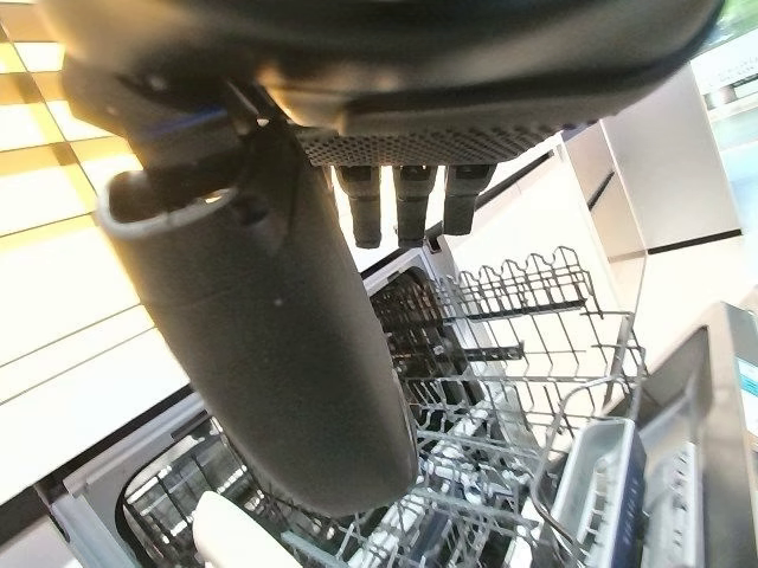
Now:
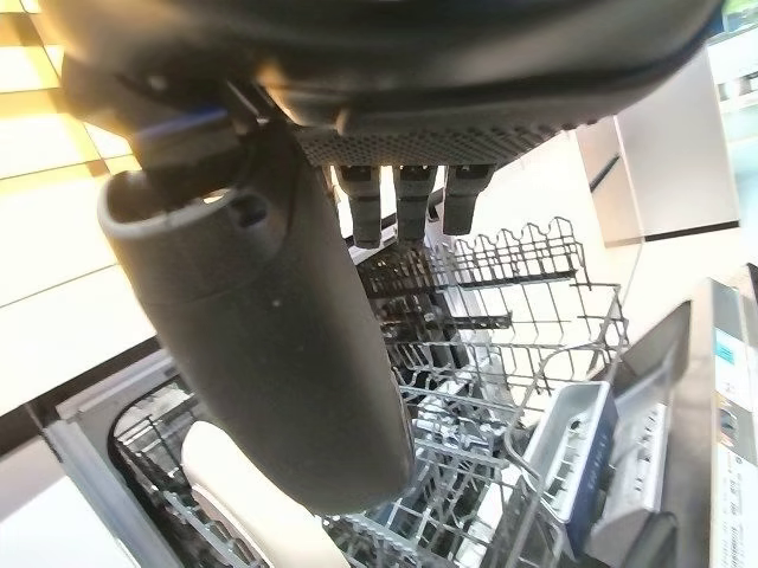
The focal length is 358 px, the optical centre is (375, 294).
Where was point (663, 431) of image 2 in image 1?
[697, 474]
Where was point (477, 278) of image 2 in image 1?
[485, 310]
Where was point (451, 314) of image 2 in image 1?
[461, 346]
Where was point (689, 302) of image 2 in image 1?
[705, 329]
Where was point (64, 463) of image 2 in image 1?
[72, 542]
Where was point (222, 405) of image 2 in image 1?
on the gripper
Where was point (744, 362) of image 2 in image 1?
out of view
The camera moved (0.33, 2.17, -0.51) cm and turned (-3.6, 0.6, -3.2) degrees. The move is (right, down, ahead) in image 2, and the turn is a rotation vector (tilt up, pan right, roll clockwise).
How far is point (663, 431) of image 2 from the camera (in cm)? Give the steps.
Match in image 1: (697, 474)
Lens distortion: small
Corrected for the turn = (697, 474) rotated by (3.6, -0.6, 3.2) degrees = (671, 462)
Parallax in y = 462 - 431 = 31 px
Pixels from centre = 462 - 294 = 168 px
Depth = (focal length * move down - pixels from centre * move ahead) / parallax = (358 * 2.17 - 168 * (-0.51)) / 31 = (776.86 - (-85.68)) / 31 = 862.54 / 31 = 27.8 cm
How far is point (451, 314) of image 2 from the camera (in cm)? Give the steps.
Match in image 1: (461, 346)
Lens distortion: small
Corrected for the turn = (461, 346) rotated by (3.6, -0.6, 3.2) degrees = (454, 328)
Parallax in y = 328 - 314 = 14 px
Pixels from centre = 328 - 294 = 34 px
Depth = (focal length * move down - pixels from centre * move ahead) / parallax = (358 * 2.17 - 34 * (-0.51)) / 14 = (776.86 - (-17.34)) / 14 = 794.2 / 14 = 56.7 cm
